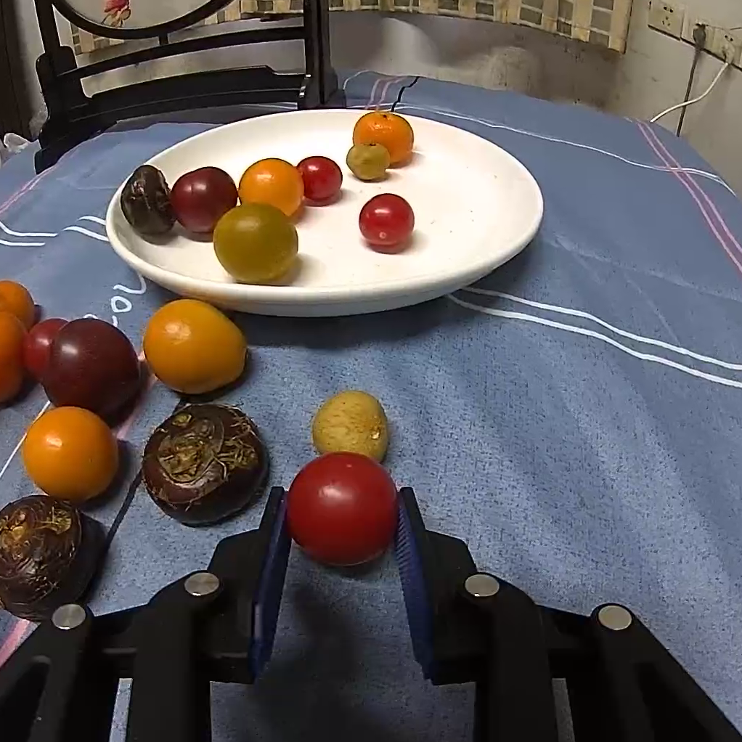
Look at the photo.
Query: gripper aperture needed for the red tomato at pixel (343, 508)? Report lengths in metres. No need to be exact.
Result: 0.03
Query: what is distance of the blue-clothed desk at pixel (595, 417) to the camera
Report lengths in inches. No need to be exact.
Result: 6
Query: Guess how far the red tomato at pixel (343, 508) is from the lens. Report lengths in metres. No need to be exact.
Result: 0.11
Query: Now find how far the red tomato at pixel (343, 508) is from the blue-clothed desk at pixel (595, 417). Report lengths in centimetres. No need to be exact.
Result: 12
